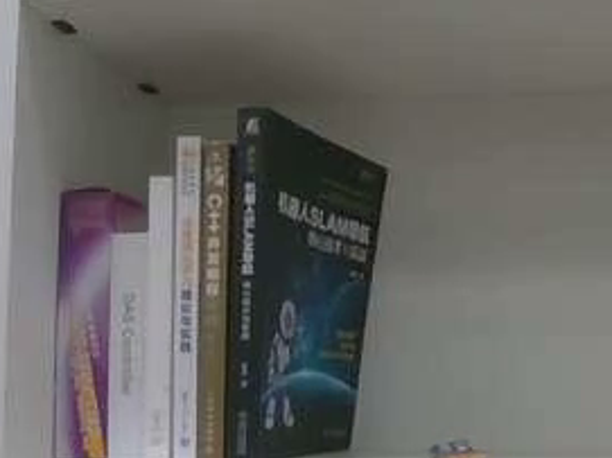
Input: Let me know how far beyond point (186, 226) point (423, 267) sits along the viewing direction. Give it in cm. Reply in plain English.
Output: With point (186, 226) set to zero depth, point (423, 267) sits at 13.1cm.
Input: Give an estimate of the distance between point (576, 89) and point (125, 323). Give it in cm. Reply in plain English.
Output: The straight-line distance between point (576, 89) and point (125, 323) is 43.1cm.
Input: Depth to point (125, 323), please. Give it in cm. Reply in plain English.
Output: The distance between the lens and point (125, 323) is 67.6cm.
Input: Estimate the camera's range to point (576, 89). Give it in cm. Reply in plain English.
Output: Point (576, 89) has a depth from the camera of 77.8cm.
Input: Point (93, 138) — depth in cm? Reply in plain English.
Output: The camera's distance to point (93, 138) comes out to 76.3cm.
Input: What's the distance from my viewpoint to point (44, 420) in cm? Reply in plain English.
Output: Point (44, 420) lies at roughly 66.9cm from the camera.
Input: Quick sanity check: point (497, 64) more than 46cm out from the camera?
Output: Yep.
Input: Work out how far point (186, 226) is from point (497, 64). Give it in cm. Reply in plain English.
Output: The direct distance between point (186, 226) and point (497, 64) works out to 28.5cm.
